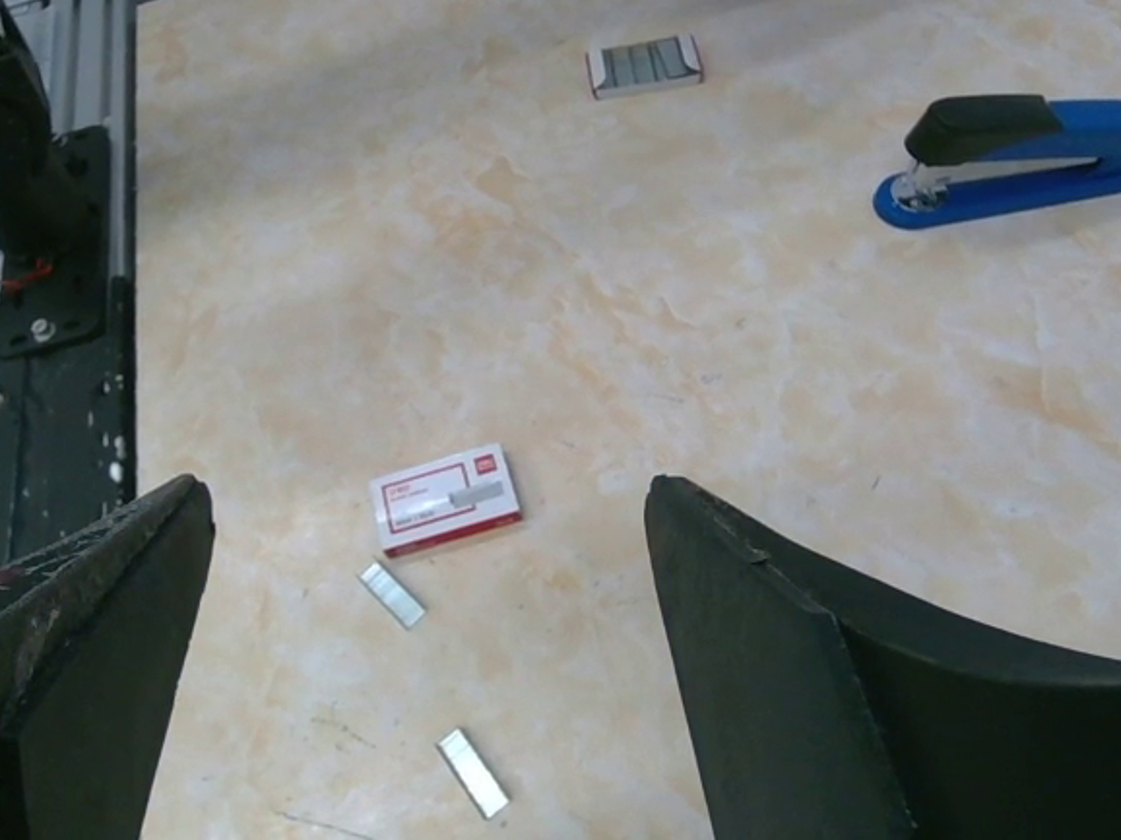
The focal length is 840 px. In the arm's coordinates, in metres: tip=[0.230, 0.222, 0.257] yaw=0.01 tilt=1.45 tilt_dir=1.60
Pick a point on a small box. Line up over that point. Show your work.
Small box: at (445, 499)
Going straight down, the gripper lands at: (529, 749)
Error right in the picture ≈ -0.034 m
Error up in the picture ≈ 0.112 m
Picture right, in the arm's axes = (cos(yaw), sin(yaw)) = (cos(0.01), sin(0.01)) = (1.000, 0.010)
Picture up, in the arm's axes = (-sin(yaw), cos(yaw)) = (-0.010, 1.000)
Move = error right × picture right + error up × picture up = -0.034 × (1.000, 0.010) + 0.112 × (-0.010, 1.000) = (-0.035, 0.112) m
New position = tip + move = (0.230, 0.222) + (-0.035, 0.112) = (0.195, 0.334) m
Length of the move = √((-0.035)² + 0.112²) = 0.117 m
Already lined up (within 0.02 m)? 0.117 ≥ 0.02, so no
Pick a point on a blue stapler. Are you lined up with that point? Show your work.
Blue stapler: at (1011, 152)
Going straight down, the gripper lands at: (529, 749)
Error right in the picture ≈ 0.258 m
Error up in the picture ≈ 0.256 m
Picture right, in the arm's axes = (cos(yaw), sin(yaw)) = (cos(0.01), sin(0.01)) = (1.000, 0.010)
Picture up, in the arm's axes = (-sin(yaw), cos(yaw)) = (-0.010, 1.000)
Move = error right × picture right + error up × picture up = 0.258 × (1.000, 0.010) + 0.256 × (-0.010, 1.000) = (0.255, 0.259) m
New position = tip + move = (0.230, 0.222) + (0.255, 0.259) = (0.485, 0.481) m
Length of the move = √(0.255² + 0.259²) = 0.363 m
Lined up (within 0.02 m)? 0.363 ≥ 0.02, so no
